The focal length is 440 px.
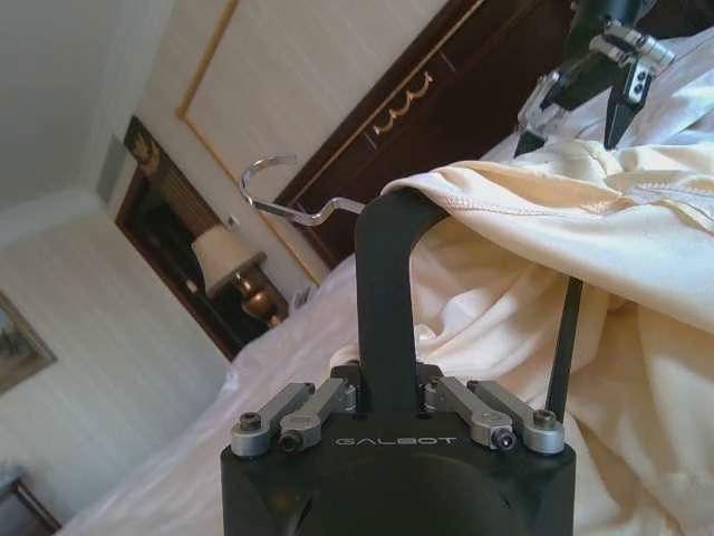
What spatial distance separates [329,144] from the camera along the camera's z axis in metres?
2.100

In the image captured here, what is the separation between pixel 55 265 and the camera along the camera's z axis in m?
3.328

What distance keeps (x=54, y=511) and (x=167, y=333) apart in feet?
4.518

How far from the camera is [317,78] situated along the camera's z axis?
203.5cm

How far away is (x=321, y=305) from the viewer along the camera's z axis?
1183 millimetres

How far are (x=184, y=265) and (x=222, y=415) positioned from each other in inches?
116.45

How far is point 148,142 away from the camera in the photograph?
114.37 inches

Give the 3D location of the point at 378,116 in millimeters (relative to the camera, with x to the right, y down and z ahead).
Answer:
(83, -684, 1908)

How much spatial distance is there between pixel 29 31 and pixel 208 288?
1541mm

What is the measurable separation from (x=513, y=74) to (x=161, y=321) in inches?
126.22

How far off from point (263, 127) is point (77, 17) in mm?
1094

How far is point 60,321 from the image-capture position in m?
3.194

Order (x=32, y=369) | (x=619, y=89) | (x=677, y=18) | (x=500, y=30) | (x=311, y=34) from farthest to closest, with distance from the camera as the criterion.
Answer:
(x=32, y=369) → (x=311, y=34) → (x=500, y=30) → (x=677, y=18) → (x=619, y=89)

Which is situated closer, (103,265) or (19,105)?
(19,105)

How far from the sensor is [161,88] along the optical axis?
8.600 ft

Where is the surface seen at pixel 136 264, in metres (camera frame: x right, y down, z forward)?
(-1.885, -0.085, 3.700)

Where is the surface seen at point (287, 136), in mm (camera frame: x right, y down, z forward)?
(-378, -718, 2296)

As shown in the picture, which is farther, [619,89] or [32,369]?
[32,369]

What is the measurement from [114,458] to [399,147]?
9.395 feet

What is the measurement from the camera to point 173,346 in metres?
3.599

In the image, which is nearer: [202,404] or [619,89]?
[619,89]

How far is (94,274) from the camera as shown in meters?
3.471

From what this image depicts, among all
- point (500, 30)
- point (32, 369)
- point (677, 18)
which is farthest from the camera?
point (32, 369)
